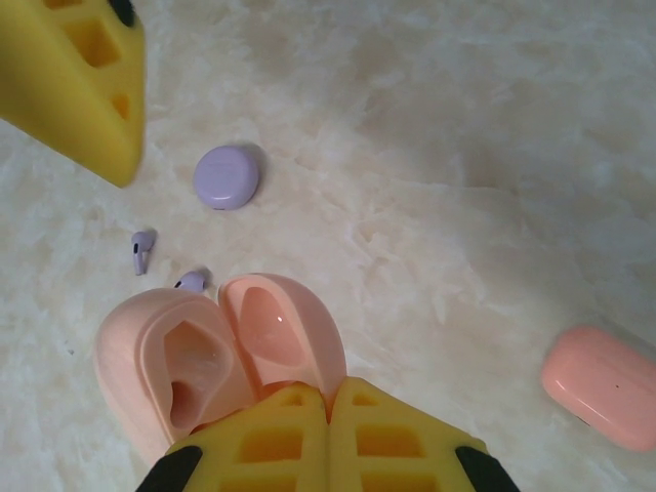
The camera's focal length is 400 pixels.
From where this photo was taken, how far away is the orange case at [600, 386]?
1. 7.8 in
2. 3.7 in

1

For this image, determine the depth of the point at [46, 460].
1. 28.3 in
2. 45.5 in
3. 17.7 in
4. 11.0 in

4

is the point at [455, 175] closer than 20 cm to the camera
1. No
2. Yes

1

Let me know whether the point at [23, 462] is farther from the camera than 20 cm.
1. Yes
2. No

1

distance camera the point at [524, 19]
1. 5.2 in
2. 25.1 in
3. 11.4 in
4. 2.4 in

3

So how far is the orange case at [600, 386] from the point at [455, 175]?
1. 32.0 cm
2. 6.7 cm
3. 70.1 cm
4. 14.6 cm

4

